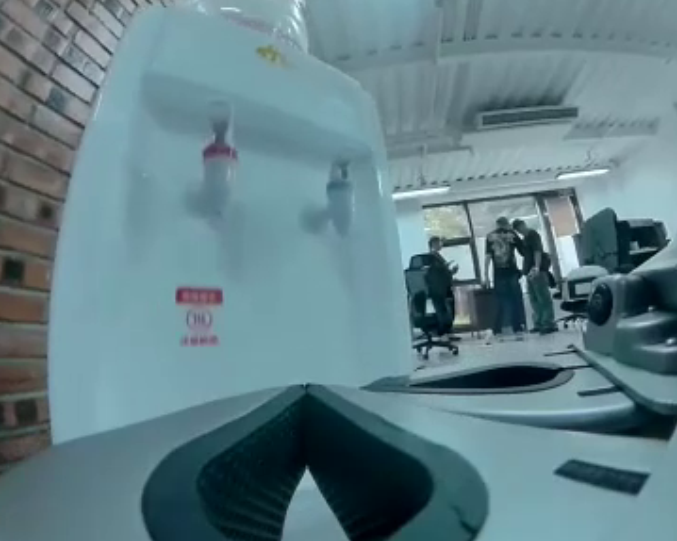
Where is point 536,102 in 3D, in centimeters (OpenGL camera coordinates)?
(269.2, 213.1, -299.7)

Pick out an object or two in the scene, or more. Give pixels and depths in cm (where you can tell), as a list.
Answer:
- red tap (215,149): 15.8 cm
- water dispenser (208,344)

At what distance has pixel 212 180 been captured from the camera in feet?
0.522

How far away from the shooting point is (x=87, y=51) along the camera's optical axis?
0.379 m

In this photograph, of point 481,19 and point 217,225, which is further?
point 481,19

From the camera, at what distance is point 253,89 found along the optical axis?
0.659 feet

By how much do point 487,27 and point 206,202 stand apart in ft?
10.477

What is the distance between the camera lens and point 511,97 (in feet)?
9.555

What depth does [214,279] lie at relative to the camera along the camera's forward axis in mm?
195

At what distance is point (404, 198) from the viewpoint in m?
4.879

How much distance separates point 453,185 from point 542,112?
2049 mm

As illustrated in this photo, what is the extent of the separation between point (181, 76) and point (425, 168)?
470.9 centimetres

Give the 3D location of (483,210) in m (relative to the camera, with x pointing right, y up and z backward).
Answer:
(2.781, 1.094, -5.061)

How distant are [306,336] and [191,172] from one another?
6.47 inches

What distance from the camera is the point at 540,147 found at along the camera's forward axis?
12.566 ft

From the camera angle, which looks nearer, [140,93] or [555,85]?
[140,93]

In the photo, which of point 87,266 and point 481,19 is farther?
point 481,19

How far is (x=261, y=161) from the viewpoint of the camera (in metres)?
0.235
